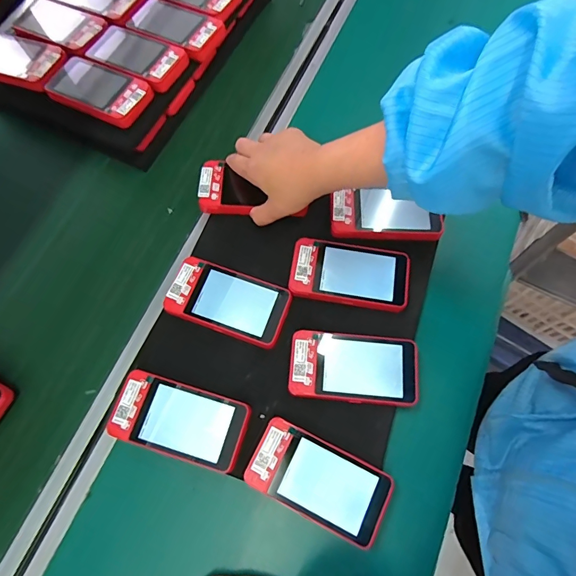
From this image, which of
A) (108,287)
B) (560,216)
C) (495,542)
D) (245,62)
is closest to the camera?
(560,216)

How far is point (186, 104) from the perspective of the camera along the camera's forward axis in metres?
0.535

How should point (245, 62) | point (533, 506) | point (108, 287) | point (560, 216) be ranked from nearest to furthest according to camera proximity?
point (560, 216), point (533, 506), point (108, 287), point (245, 62)

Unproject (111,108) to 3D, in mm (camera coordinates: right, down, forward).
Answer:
(-199, -203, 467)

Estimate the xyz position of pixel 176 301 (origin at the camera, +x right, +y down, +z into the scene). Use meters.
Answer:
(-0.111, 0.013, 0.411)

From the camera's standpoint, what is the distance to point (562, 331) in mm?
929

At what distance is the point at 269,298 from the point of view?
416mm

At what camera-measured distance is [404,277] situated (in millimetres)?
421

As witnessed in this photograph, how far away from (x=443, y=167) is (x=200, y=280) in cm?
25.4

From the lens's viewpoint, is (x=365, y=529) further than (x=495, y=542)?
No

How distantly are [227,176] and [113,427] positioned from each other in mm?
282

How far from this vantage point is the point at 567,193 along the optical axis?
0.268 m

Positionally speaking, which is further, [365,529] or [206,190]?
[206,190]

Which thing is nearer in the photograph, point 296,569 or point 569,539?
point 569,539

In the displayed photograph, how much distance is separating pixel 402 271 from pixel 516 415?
181 mm

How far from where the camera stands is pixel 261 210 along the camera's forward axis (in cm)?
42.6

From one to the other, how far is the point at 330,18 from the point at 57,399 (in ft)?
1.986

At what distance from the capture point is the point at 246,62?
1.901 feet

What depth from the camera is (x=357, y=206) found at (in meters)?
0.445

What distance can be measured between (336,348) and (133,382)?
204mm

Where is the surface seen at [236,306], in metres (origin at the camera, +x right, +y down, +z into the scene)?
(-0.051, 0.019, 0.413)

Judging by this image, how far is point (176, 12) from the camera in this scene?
51.5 centimetres

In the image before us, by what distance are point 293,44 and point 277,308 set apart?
424 millimetres
